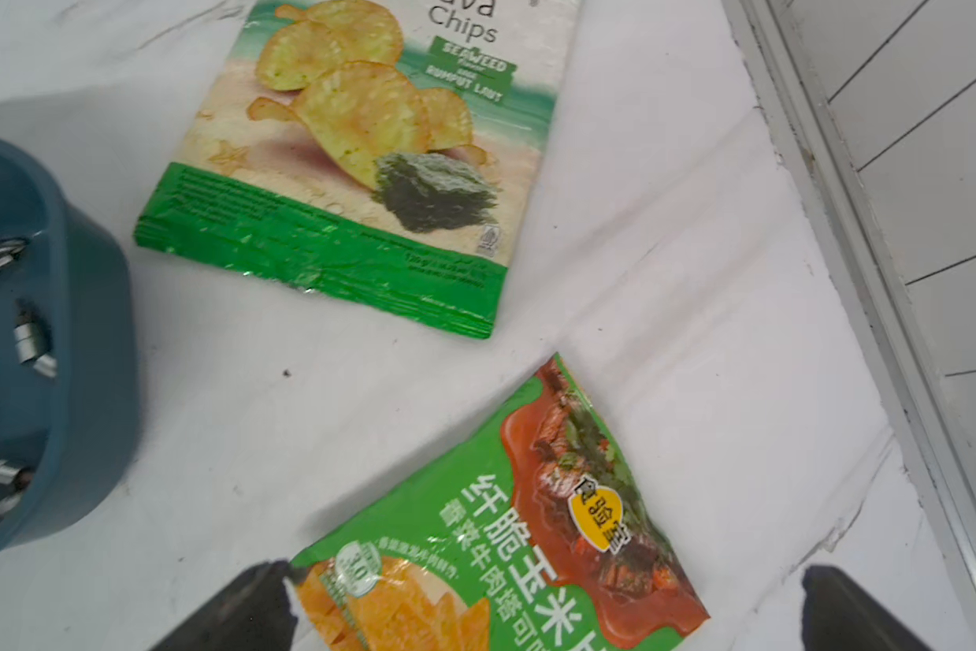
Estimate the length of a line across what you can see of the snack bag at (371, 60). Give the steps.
Physical span ≈ 17.5 cm
Opposite edges: (245, 24), (551, 113)
Span in the image = √((551 - 245)² + (113 - 24)²) = 319 px
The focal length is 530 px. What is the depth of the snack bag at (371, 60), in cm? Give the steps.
Depth = focal length × physical span / span in the image = 530 × 17.5 / 319 = 29.1 cm
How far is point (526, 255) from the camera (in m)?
0.291
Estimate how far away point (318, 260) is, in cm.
27.1
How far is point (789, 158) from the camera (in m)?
0.359
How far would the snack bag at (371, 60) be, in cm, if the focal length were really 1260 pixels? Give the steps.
Depth = focal length × physical span / span in the image = 1260 × 17.5 / 319 = 69.1 cm
